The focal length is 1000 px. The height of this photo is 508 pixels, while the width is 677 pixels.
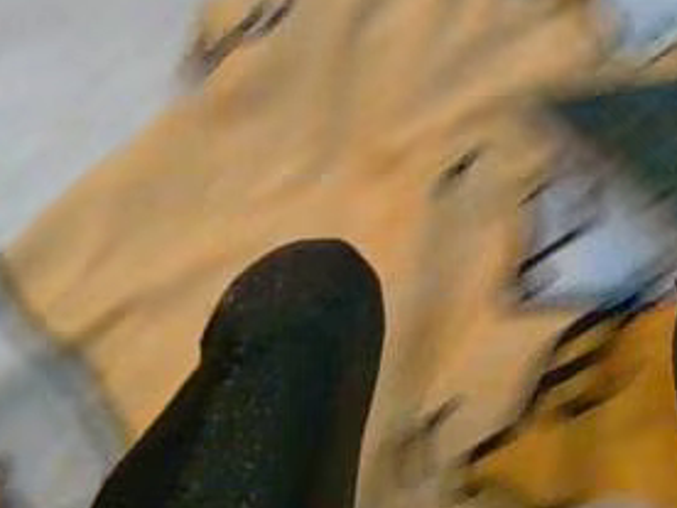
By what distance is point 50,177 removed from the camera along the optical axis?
553 millimetres

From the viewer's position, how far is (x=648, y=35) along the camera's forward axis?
0.561m

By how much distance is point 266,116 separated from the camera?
496 millimetres

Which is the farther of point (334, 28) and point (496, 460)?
point (334, 28)

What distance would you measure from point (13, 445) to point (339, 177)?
179 mm

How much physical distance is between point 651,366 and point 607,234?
6.4 cm

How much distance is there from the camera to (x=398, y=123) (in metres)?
0.480

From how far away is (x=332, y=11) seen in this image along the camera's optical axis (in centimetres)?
50.7

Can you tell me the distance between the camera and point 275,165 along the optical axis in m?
0.485

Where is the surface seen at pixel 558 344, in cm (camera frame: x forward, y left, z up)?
(35.7, -8.0, -3.3)

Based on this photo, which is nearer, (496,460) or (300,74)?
(496,460)

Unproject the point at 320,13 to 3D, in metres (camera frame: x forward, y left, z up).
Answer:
(0.506, 0.009, 0.121)

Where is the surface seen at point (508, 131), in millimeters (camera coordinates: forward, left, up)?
(450, -78, 55)

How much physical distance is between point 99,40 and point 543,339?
434mm

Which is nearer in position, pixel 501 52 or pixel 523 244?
pixel 523 244

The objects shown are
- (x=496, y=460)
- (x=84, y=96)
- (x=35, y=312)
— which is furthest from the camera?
(x=84, y=96)

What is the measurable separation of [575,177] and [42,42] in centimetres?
42.2

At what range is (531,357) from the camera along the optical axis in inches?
14.09

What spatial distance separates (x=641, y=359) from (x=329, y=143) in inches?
7.91

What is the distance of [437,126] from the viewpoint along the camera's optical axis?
0.467 m

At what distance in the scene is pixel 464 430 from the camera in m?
0.354

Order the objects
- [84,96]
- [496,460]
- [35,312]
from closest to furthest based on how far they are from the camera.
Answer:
[496,460] → [35,312] → [84,96]

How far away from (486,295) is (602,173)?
0.080 m
